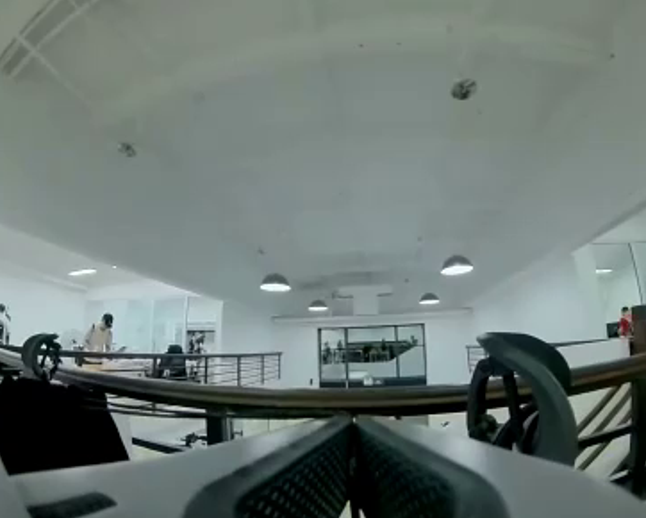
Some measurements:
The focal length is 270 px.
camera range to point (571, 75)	1.72 m
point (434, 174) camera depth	3.30 m
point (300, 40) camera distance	2.00 m
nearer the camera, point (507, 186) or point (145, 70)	point (145, 70)
